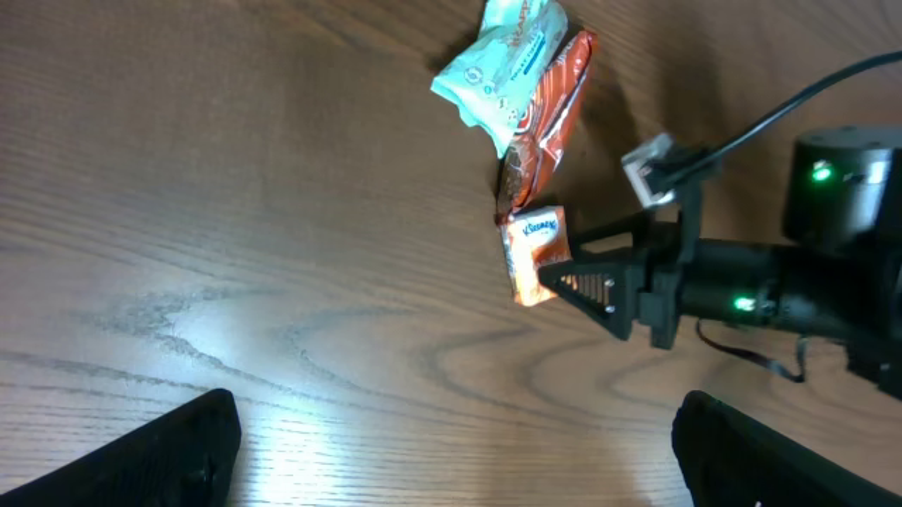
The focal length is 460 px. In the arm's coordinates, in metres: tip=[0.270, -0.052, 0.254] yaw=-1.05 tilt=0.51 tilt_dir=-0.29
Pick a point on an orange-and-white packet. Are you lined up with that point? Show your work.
Orange-and-white packet: pixel (533, 231)
Going straight down, the gripper lands at: (316, 261)
Offset right in the picture ≈ 0.166 m
Offset up in the picture ≈ 0.022 m
Picture right, in the arm's axes = (cos(yaw), sin(yaw)) = (cos(-1.05), sin(-1.05)) = (0.498, -0.867)
Picture up, in the arm's axes = (-sin(yaw), cos(yaw)) = (0.867, 0.498)
Move = offset right · picture right + offset up · picture up = 0.166 · (0.498, -0.867) + 0.022 · (0.867, 0.498) = (0.102, -0.133) m
Target = tip + move = (0.270, -0.052) + (0.102, -0.133) = (0.372, -0.185) m
Length of the move = √(0.102² + (-0.133)²) = 0.168 m
Lined up (within 0.02 m)? 0.168 ≥ 0.02, so no
